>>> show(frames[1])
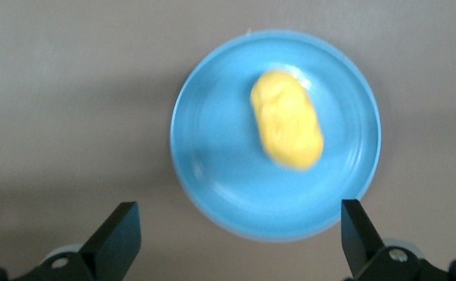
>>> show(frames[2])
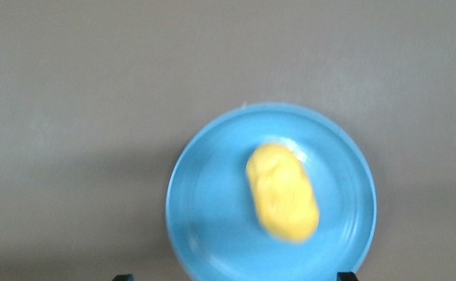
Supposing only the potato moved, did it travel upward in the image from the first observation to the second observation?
No
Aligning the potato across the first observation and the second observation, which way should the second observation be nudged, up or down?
Up
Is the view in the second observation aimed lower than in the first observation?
No
